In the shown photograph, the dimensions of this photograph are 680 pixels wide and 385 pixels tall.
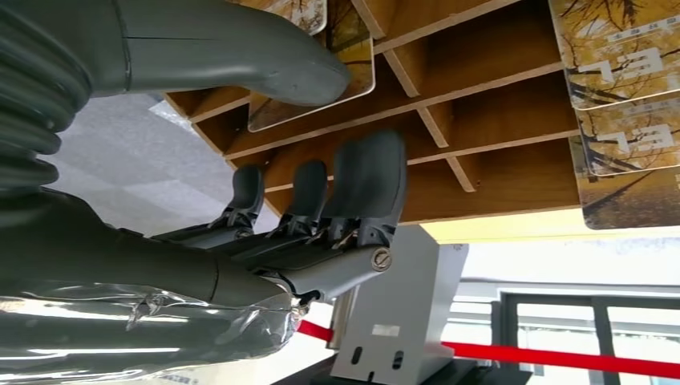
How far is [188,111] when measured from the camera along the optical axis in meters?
0.189

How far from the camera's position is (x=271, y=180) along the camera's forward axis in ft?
0.728

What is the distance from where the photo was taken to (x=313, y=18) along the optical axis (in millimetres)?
136

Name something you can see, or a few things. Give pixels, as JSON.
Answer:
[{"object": "card", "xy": [353, 59]}]
